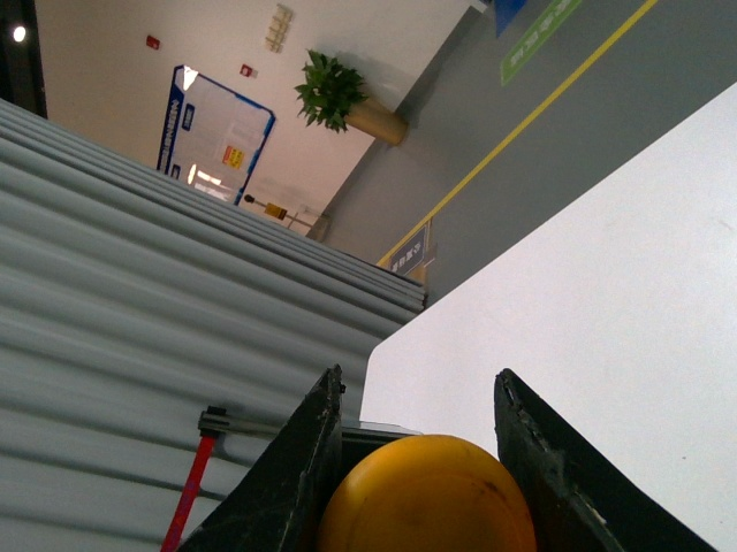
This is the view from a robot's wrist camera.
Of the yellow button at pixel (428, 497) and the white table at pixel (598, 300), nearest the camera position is the yellow button.
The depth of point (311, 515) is 69 millimetres.
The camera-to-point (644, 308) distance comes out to 381 millimetres.
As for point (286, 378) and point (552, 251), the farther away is point (286, 378).
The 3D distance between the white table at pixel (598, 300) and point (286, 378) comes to 1540 millimetres.
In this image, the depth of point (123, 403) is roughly 1536 millimetres.
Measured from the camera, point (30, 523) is 1314 millimetres away.
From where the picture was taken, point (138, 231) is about 1762 millimetres away.
